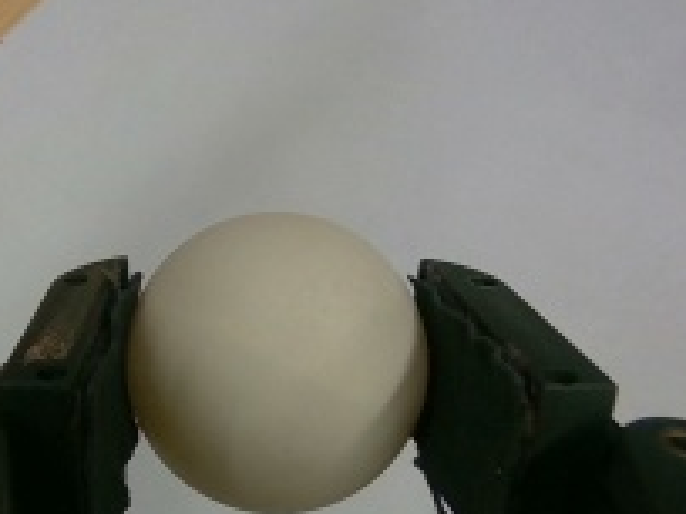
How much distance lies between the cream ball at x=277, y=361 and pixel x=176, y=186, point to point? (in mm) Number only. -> 252
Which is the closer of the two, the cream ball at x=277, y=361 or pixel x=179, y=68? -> cream ball at x=277, y=361
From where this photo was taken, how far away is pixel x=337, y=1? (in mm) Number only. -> 373
